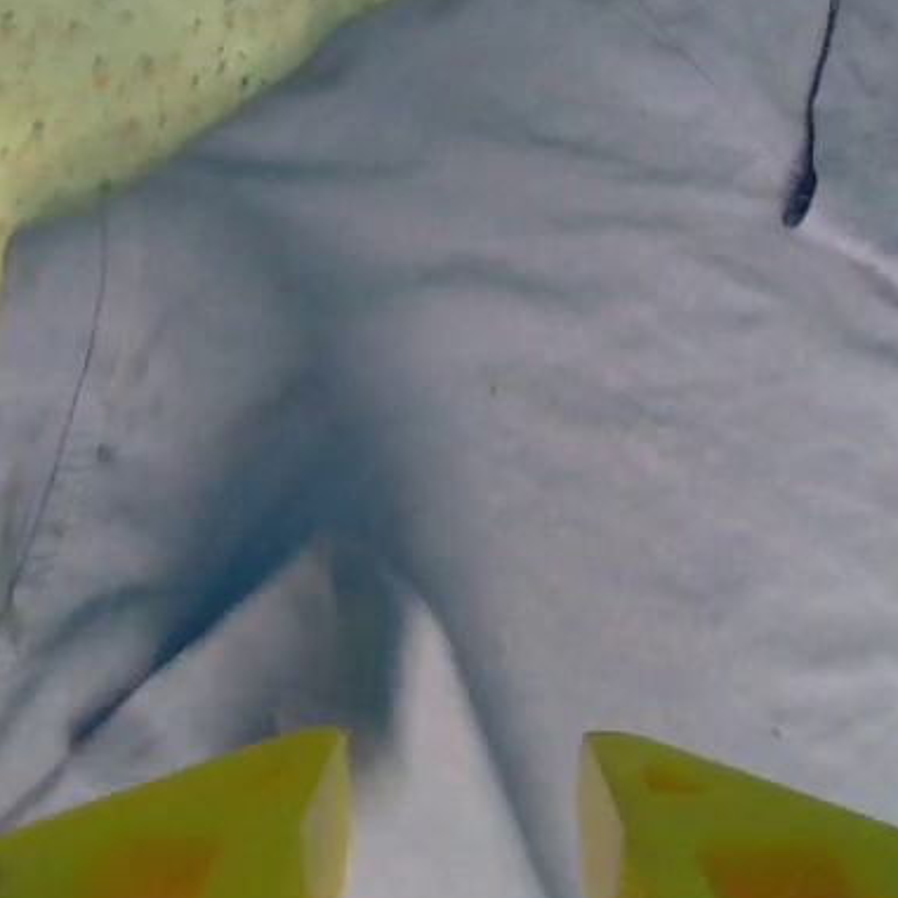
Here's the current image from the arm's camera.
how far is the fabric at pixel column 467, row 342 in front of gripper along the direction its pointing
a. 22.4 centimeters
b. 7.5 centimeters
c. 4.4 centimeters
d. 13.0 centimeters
d
